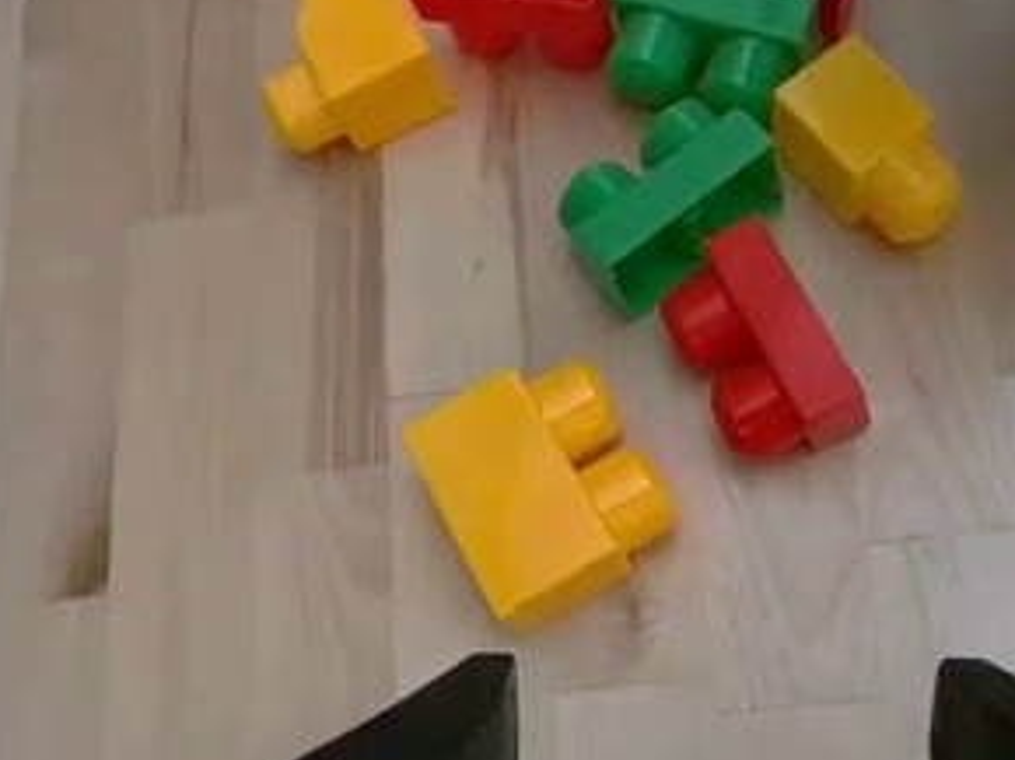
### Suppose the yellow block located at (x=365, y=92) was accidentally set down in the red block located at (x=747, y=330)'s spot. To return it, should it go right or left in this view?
Left.

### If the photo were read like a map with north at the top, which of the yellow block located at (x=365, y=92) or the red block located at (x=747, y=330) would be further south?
The red block.

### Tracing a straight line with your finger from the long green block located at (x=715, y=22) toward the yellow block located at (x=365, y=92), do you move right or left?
Left.

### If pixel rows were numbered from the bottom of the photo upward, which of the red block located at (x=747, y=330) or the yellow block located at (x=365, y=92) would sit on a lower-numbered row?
The red block.

